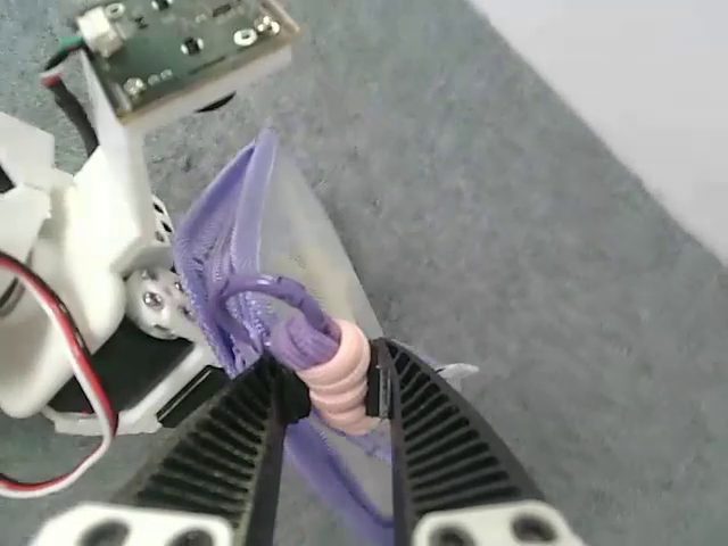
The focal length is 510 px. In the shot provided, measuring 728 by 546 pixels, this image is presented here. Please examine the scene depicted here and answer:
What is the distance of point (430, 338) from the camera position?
1.240ft

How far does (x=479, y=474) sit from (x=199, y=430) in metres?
0.050

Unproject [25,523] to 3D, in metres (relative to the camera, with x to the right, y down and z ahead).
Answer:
(-0.186, 0.133, 0.270)

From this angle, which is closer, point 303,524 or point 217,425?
point 217,425

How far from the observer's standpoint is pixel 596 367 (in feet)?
1.350

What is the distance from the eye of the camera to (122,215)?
0.548 ft

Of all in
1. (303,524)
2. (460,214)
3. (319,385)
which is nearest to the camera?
(319,385)

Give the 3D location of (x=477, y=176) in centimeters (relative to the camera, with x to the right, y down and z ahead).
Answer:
(8.8, -8.4, 44.6)

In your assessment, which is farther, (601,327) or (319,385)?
(601,327)

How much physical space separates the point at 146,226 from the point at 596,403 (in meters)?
0.358

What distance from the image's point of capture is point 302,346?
115 millimetres

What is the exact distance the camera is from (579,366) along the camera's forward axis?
0.407 meters

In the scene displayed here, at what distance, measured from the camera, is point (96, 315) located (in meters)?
0.165

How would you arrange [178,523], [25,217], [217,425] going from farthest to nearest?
[25,217]
[217,425]
[178,523]

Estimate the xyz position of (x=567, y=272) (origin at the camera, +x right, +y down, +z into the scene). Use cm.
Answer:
(16.3, -0.1, 43.7)

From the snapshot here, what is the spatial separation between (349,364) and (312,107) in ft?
1.128

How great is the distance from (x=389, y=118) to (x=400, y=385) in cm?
36.1

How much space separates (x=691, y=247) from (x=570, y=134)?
0.157m

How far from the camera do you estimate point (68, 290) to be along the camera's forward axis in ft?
0.547

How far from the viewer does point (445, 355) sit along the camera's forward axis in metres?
0.376

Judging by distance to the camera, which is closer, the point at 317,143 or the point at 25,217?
the point at 25,217

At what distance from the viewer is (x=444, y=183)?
17.03 inches
